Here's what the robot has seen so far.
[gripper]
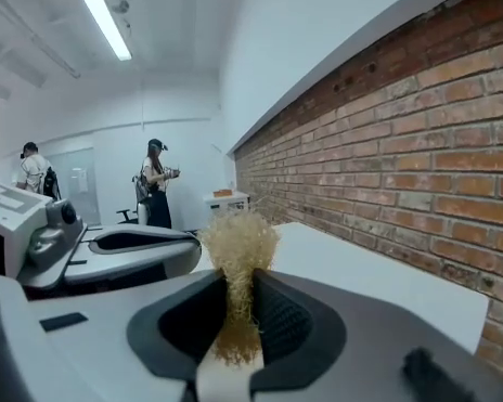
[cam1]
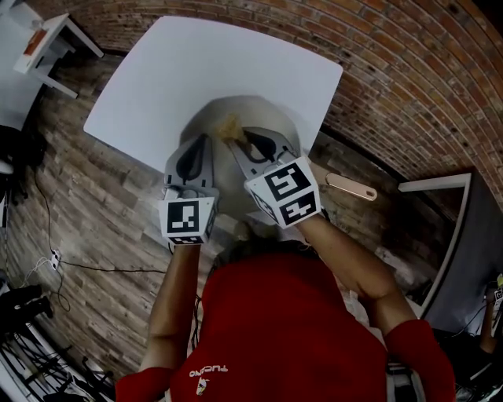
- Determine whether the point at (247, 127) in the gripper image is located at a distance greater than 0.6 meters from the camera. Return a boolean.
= True
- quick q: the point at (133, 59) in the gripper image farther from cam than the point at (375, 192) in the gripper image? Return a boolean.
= True
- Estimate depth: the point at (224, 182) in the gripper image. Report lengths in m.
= 2.88
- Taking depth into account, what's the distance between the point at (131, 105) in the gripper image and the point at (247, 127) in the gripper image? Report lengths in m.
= 2.42
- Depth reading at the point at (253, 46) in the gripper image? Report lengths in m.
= 0.95
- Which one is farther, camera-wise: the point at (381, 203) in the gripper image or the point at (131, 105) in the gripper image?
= point at (131, 105) in the gripper image
